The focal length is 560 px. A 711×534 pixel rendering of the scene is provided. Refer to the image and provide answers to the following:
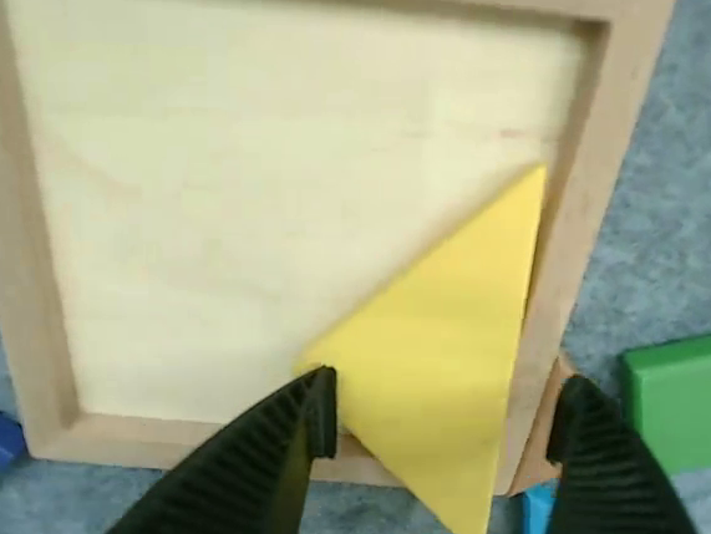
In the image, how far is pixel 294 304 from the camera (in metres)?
0.126

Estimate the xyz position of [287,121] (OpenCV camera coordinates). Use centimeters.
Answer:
(-1.3, -2.8, 10.8)

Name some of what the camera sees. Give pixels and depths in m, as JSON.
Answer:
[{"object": "tray", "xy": [613, 154], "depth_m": 0.102}, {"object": "yellow triangle", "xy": [448, 379], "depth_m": 0.124}]

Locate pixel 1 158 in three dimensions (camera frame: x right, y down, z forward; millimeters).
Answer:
(-64, -20, 106)

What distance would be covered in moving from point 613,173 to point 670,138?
0.017 m

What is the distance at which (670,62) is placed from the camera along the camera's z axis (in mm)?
103

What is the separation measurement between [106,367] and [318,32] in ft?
0.297

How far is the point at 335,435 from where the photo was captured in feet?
0.384

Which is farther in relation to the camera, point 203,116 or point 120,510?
point 120,510

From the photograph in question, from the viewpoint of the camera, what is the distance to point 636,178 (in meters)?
0.113

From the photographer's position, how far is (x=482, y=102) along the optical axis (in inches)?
4.15

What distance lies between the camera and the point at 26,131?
10.7cm

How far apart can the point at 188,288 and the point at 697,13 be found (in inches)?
4.44

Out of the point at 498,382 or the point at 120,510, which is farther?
the point at 120,510

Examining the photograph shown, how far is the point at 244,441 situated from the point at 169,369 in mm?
46

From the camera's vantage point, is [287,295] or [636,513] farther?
[287,295]

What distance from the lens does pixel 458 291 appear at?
0.115m

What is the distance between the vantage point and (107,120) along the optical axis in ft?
0.357
